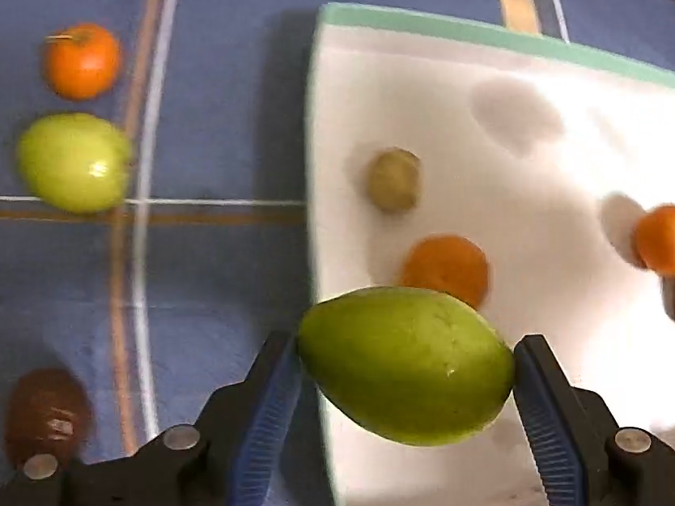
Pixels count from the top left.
**Question:** Which way must the camera pan, right or left, for the green apple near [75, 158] to arrive at the middle of the frame?
**Answer:** left

**Question:** If this image were shown on a transparent display and viewed from its front, is the green mango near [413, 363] to the right or left of the green apple?
**Answer:** right

